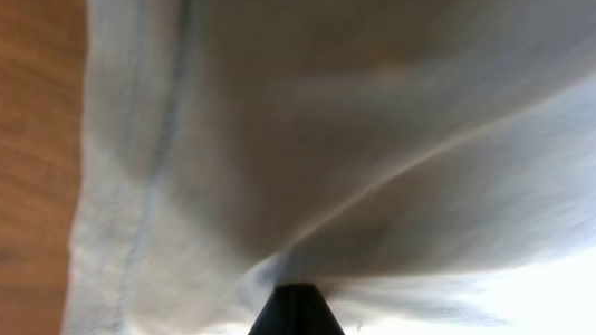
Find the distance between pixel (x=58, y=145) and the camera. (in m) About 0.071 m.
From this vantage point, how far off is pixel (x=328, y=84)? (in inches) The depth is 2.5 in.
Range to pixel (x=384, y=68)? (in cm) Depth: 6.1 cm.
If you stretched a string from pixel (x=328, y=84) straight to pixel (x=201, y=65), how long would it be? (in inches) Approximately 0.9 in.
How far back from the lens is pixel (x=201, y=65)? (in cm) 6.2 cm, roughly.
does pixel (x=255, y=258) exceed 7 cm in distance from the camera yes
